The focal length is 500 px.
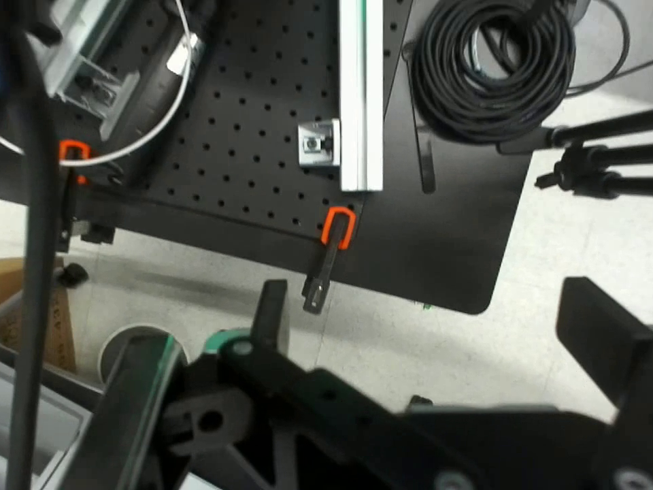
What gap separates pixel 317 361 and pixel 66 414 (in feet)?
2.50

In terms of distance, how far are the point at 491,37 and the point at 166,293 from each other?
1.05 m

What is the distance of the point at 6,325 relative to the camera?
1.04 metres

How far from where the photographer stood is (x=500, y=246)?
1.691 ft

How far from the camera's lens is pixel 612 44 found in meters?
1.19

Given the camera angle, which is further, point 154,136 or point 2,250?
point 2,250

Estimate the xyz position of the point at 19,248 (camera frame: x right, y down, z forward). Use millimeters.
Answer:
(-777, 8, 1279)

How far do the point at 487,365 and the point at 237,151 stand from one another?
107.8 cm

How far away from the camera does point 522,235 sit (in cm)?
129.9

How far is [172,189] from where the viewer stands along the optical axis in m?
0.50

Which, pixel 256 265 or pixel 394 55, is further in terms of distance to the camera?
pixel 256 265

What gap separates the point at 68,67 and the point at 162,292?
36.40 inches

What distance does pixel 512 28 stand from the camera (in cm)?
47.6

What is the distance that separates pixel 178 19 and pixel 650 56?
124.2 cm

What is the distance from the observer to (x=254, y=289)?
51.34 inches

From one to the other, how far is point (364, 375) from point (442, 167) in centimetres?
93.9

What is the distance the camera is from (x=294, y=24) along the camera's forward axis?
18.70 inches

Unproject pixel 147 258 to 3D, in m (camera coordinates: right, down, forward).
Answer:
(-0.458, 0.036, 1.289)

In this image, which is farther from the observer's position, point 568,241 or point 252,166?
point 568,241

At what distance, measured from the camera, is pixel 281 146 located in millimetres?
490

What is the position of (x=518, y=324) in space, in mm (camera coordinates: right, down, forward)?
(515, 214, 1327)
